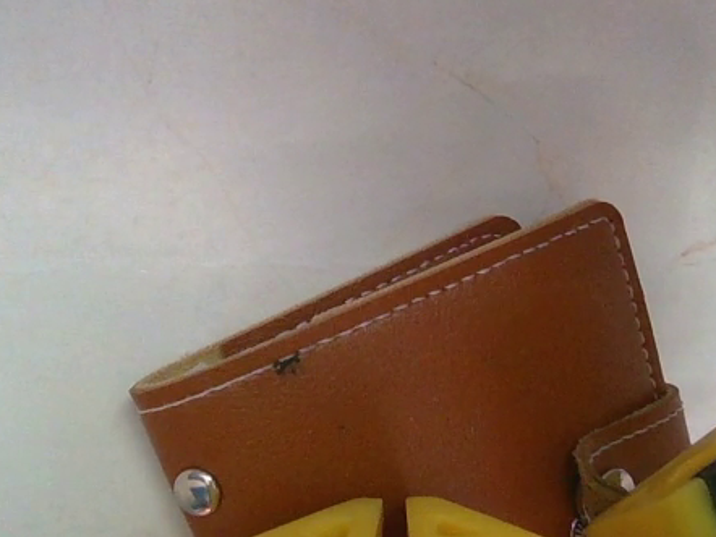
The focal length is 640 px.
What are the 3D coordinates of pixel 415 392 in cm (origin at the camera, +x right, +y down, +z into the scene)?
(0.8, 1.8, 9.1)

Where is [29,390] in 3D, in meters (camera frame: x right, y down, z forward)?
(-0.044, 0.016, 0.086)

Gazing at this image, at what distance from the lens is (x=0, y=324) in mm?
85

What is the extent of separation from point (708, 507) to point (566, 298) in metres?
0.04

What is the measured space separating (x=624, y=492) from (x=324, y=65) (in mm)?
84

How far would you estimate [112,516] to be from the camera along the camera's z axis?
89mm

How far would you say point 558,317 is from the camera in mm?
100

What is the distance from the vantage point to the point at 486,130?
118 millimetres

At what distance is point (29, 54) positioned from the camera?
8.8 centimetres

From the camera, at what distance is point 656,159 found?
0.14m

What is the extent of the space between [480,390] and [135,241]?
0.180 ft

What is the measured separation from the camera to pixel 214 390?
83 millimetres

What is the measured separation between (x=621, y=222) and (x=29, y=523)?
99 millimetres

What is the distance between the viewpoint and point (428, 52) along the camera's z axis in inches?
4.48

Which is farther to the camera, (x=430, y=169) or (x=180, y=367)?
(x=430, y=169)

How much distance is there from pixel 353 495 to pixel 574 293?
0.05 meters

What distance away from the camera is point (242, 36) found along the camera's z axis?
0.10m

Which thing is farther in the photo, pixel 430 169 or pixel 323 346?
pixel 430 169

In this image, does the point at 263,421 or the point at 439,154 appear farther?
the point at 439,154

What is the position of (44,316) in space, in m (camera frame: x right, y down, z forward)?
(-0.042, 0.007, 0.087)
